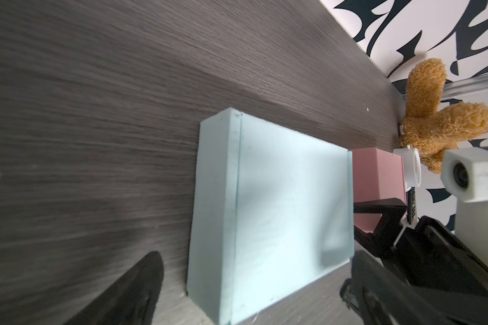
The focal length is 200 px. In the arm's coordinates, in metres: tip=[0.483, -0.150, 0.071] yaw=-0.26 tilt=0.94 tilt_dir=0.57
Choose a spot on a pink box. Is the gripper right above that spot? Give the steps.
Pink box: pixel (376, 173)
Where the gripper would land: (244, 260)
Gap right in the image ≈ 0.227 m
Gap up in the image ≈ 0.052 m
Image right, in the arm's axes = (cos(yaw), sin(yaw)) = (cos(-0.26), sin(-0.26)) = (0.966, -0.257)
Image up, in the arm's axes = (-sin(yaw), cos(yaw)) = (0.257, 0.966)
Move = gap right · image right + gap up · image up = 0.227 · (0.966, -0.257) + 0.052 · (0.257, 0.966) = (0.233, -0.008) m
New position = tip + move = (0.483, -0.150) + (0.233, -0.008) = (0.716, -0.158) m
Distance to move = √(0.233² + (-0.008)²) = 0.233 m
Lined up (within 0.02 m)? 0.233 ≥ 0.02, so no
